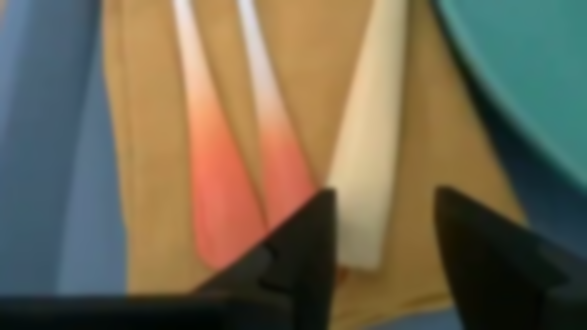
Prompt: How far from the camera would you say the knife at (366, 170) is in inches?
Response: 5 inches

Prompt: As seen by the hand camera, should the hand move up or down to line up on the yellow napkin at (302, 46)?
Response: Up

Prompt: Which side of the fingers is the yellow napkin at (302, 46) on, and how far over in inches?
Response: 1 inch left

